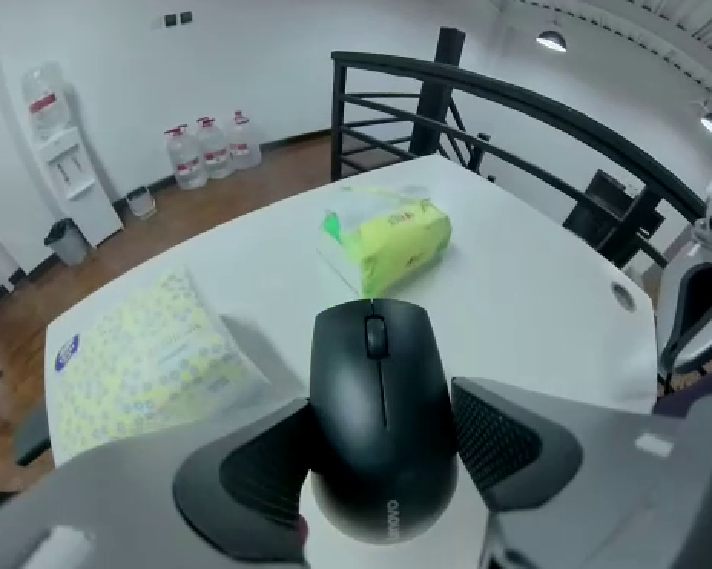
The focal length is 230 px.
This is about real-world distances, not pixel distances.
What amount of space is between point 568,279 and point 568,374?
0.175 metres

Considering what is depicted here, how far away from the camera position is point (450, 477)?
0.085 metres

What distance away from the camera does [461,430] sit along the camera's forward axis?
94mm

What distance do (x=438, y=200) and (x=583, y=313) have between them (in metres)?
0.299

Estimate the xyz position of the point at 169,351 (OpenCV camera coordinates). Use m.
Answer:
(-0.105, 0.039, 0.110)

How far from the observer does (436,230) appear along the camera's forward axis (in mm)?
242

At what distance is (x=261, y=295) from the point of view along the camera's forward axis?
0.769 feet

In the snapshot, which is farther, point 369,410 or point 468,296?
point 468,296

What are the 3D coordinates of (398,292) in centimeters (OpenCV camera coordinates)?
(4.6, 0.9, 25.0)

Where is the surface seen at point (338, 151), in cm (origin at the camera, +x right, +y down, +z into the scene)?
(-11.5, -81.6, 129.1)

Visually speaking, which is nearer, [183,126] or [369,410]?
[369,410]

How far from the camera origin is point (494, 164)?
128.70 inches

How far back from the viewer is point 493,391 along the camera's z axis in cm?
8.6

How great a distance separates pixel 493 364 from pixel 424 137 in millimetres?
2172

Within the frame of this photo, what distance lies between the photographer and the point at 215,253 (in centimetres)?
26.5

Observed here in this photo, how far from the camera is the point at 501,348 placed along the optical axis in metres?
0.212

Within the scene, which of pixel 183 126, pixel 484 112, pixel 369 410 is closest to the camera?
pixel 369 410

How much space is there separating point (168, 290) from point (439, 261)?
0.923 ft

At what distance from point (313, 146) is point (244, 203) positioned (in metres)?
1.236

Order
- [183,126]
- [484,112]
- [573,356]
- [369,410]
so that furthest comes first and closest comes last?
[484,112]
[183,126]
[573,356]
[369,410]

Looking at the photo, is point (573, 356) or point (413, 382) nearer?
point (413, 382)

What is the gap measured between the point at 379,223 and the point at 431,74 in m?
0.910

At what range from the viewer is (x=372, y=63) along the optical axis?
2.631 feet
